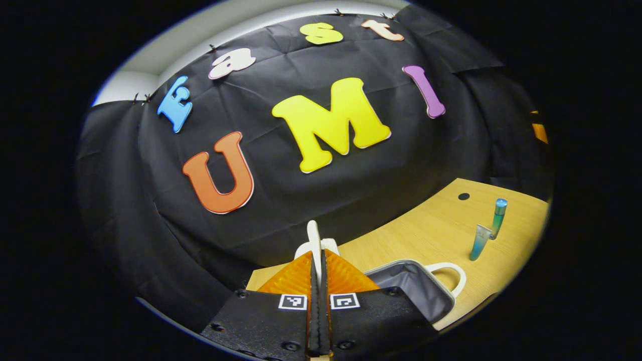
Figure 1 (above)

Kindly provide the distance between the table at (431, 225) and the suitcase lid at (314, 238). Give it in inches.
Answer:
19.6 in
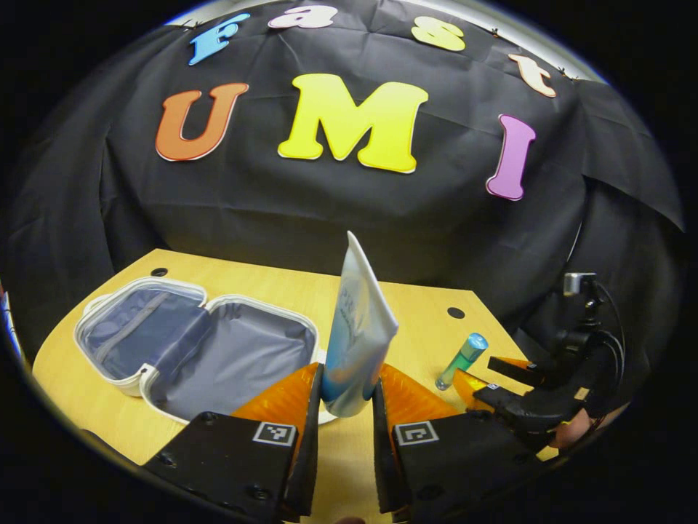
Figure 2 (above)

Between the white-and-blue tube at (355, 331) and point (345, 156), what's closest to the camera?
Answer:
the white-and-blue tube at (355, 331)
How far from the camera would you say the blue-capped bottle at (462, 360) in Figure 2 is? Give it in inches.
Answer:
11.0 in
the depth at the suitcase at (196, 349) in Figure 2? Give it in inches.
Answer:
10.7 in
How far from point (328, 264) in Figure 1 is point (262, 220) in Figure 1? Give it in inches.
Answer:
17.5 in
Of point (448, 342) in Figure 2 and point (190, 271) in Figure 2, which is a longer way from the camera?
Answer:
point (190, 271) in Figure 2
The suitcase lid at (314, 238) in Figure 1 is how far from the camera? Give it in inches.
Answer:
5.1 in
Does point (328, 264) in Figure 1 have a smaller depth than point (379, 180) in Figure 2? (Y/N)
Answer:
Y
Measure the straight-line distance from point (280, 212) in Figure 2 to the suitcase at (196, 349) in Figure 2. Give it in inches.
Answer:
16.0 in
